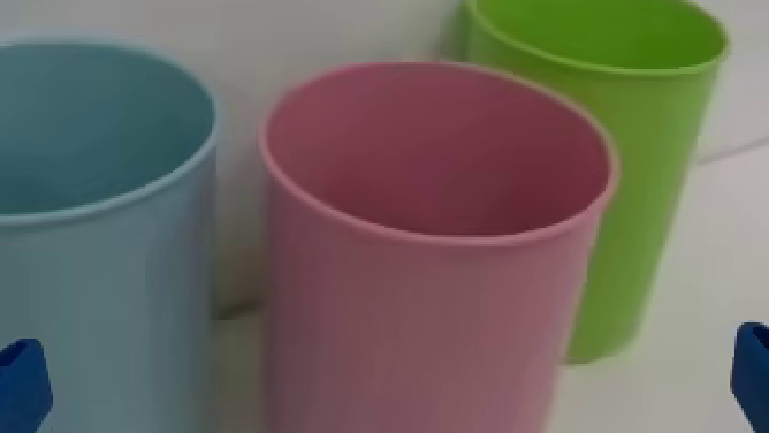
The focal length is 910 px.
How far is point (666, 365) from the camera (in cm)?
61.3
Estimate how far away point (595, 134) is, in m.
0.43
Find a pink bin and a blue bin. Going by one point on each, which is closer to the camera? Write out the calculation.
Pink bin: pixel (427, 270), depth ~ 34.9 cm
Blue bin: pixel (28, 178), depth ~ 47.7 cm
Compare the depths: 34.9 < 47.7
Closer: pink bin
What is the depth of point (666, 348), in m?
0.63
